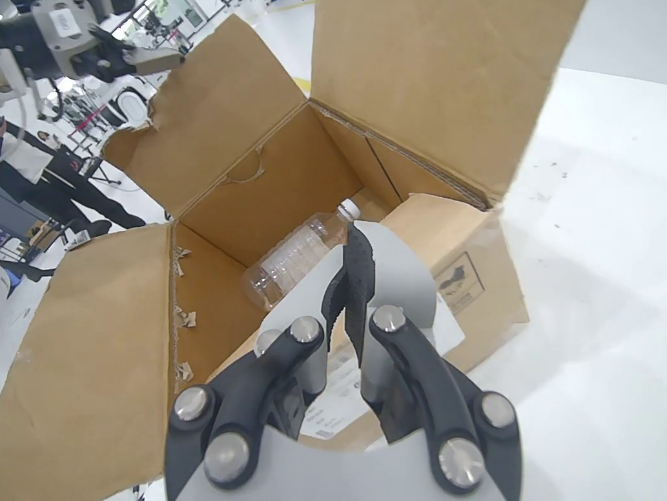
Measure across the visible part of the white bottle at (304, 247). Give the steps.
Physical span ≈ 18.1 cm
Edge pixels: (250, 297), (354, 203)
Apparent span = √((354 − 250)² + (297 − 203)²) = 140 px
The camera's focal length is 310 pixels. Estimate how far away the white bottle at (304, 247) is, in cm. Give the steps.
Depth = focal length × physical span ÷ apparent span = 310 × 18.1 ÷ 140 = 40.1 cm
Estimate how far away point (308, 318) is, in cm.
8.7
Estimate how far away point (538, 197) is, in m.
0.32
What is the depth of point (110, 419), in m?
0.19
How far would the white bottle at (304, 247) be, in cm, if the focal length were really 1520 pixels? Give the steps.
Depth = focal length × physical span ÷ apparent span = 1520 × 18.1 ÷ 140 = 196.5 cm
